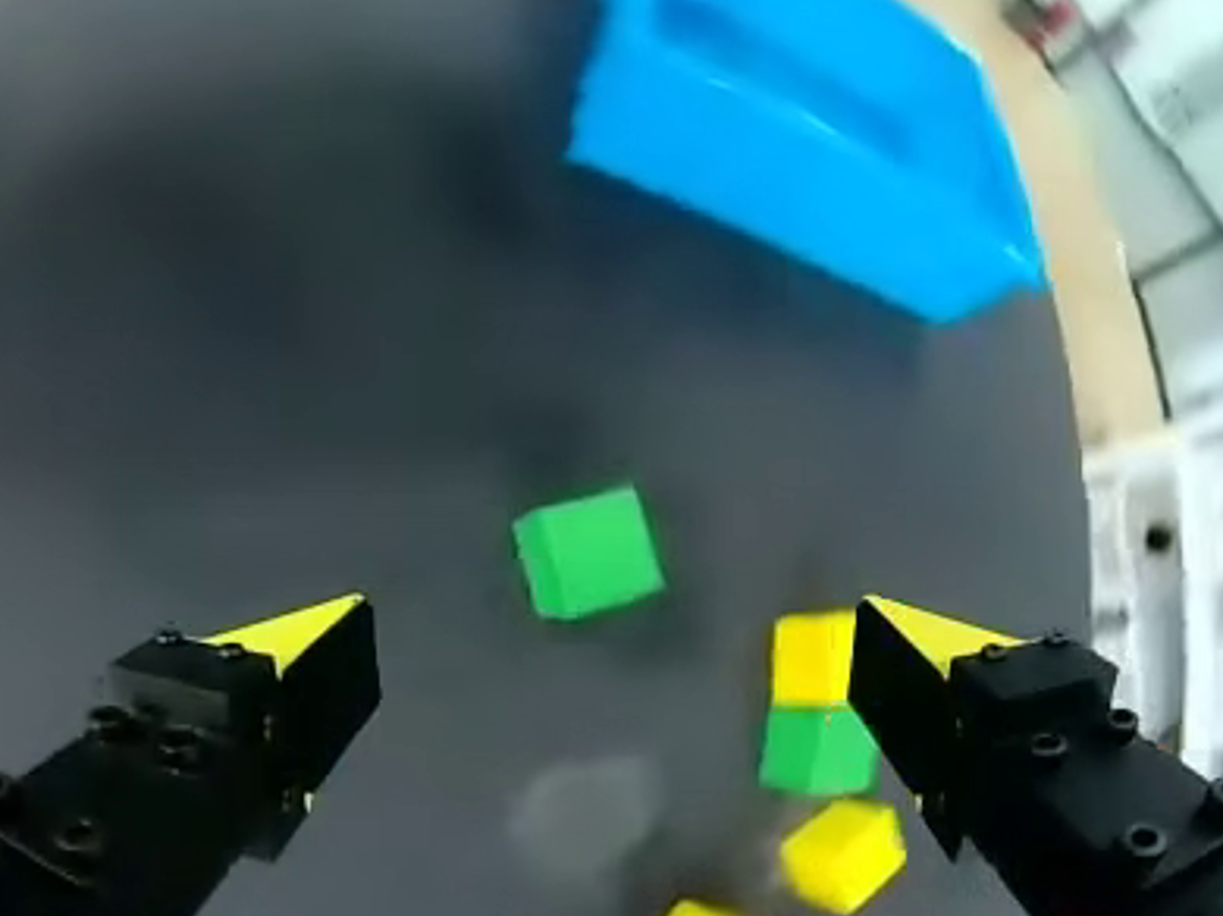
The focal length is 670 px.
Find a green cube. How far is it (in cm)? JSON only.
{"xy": [587, 547], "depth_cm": 17.2}
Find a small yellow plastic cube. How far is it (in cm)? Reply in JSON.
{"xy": [810, 641], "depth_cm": 20.7}
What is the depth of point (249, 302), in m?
0.175
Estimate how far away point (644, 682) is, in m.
0.192
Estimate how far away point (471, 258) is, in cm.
21.4
